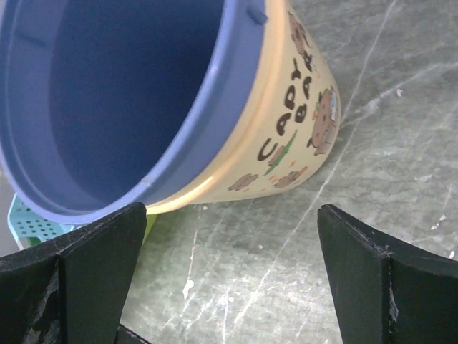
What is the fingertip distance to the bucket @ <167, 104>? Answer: 0.249 m
